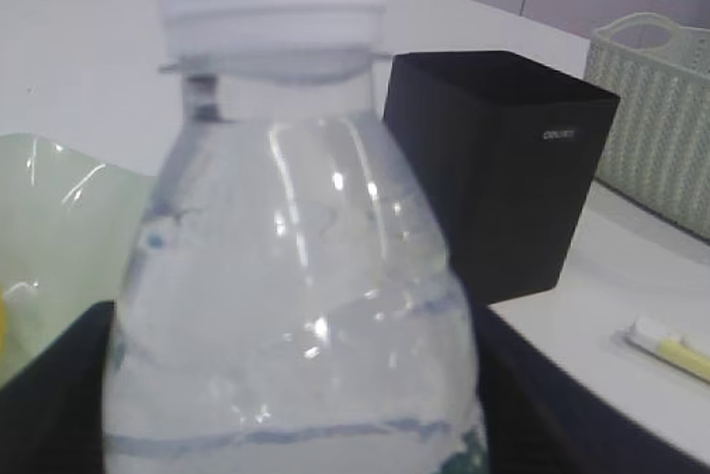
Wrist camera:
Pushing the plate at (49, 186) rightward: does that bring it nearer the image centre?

yes

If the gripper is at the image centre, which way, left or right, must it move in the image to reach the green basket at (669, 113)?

right

